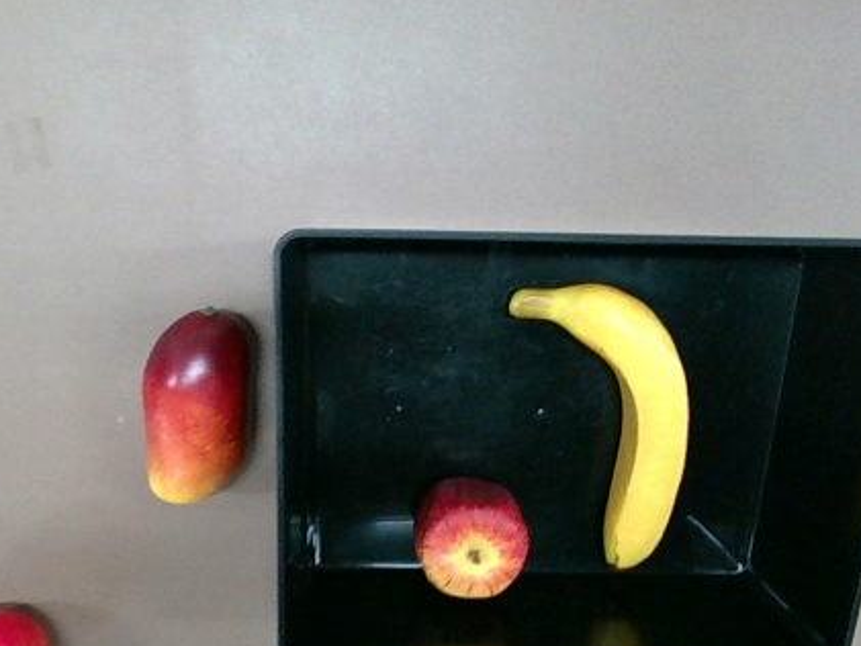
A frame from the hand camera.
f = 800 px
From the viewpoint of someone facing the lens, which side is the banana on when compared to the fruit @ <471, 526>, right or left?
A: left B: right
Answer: A
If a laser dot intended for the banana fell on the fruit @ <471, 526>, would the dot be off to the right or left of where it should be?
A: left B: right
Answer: A
